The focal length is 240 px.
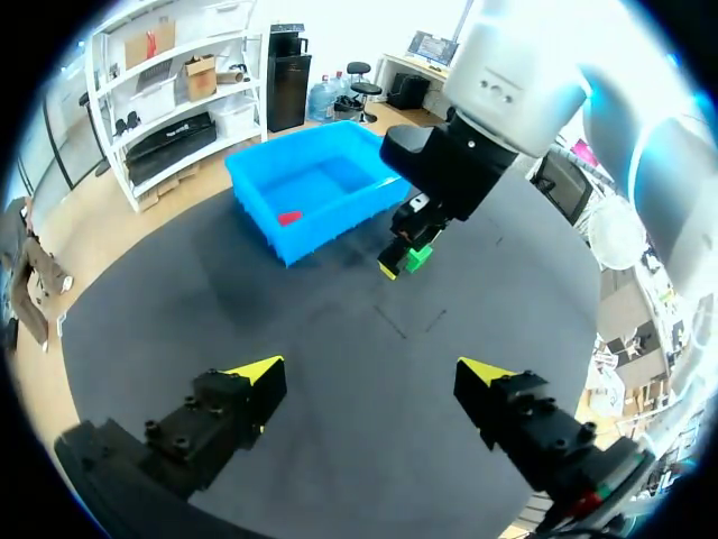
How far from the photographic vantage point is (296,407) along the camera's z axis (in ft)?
0.648

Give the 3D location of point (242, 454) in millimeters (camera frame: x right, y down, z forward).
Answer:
(-124, 176, 156)

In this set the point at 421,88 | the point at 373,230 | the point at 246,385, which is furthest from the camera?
the point at 421,88

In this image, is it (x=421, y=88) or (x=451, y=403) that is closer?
(x=451, y=403)

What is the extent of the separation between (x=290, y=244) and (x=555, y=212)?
740 mm

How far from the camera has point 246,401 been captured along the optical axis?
65mm

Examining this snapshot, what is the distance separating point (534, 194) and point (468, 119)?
0.610 meters

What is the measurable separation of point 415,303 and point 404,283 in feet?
0.096

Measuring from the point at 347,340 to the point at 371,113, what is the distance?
8.028 feet

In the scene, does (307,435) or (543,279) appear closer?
(307,435)

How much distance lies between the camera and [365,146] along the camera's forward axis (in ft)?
1.154

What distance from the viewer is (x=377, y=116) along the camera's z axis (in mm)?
2032

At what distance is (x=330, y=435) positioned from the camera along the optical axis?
190mm

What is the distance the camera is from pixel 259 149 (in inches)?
10.51

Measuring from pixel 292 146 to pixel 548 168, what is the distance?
1506mm

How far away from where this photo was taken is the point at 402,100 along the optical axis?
2.179 metres

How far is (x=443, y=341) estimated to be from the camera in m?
0.264

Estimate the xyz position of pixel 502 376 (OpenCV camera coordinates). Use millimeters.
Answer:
(52, 40, 76)

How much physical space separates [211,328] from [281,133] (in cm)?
192.7

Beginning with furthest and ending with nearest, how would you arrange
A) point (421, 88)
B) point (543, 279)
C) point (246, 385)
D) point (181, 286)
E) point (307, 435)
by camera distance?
point (421, 88)
point (543, 279)
point (181, 286)
point (307, 435)
point (246, 385)

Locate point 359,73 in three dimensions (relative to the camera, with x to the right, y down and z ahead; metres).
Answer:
(-0.097, -1.909, 1.637)

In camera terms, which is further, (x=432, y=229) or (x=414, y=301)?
(x=414, y=301)

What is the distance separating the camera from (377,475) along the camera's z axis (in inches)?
6.87
